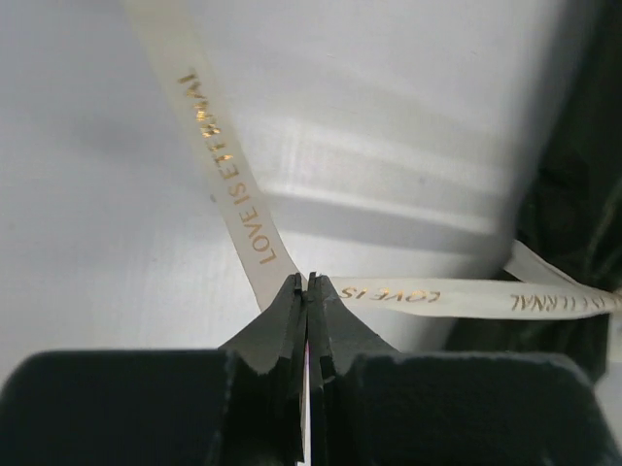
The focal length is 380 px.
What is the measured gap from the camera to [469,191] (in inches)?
10.87

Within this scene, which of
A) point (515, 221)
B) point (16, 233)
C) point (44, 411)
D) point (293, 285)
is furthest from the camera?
point (515, 221)

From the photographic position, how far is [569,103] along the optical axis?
0.264m

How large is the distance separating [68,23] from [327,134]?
0.460 ft

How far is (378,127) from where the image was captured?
0.238m

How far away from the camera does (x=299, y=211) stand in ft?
0.808

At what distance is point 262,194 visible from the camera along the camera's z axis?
0.235 m

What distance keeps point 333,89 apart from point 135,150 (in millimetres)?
116

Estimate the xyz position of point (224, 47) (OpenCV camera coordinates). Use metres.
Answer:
(-0.048, -0.105, 0.197)

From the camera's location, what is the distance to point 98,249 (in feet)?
0.715

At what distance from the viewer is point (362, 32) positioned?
21.1 cm

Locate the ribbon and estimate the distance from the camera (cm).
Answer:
(234, 183), 22.5 cm

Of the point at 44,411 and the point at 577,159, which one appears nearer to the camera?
the point at 44,411

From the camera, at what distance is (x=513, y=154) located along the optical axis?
0.273 m

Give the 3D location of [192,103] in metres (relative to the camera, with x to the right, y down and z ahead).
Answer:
(-0.066, -0.077, 0.203)

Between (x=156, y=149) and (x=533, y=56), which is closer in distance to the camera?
(x=156, y=149)

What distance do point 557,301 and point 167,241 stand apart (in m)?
0.269

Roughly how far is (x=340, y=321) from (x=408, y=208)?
0.622 ft
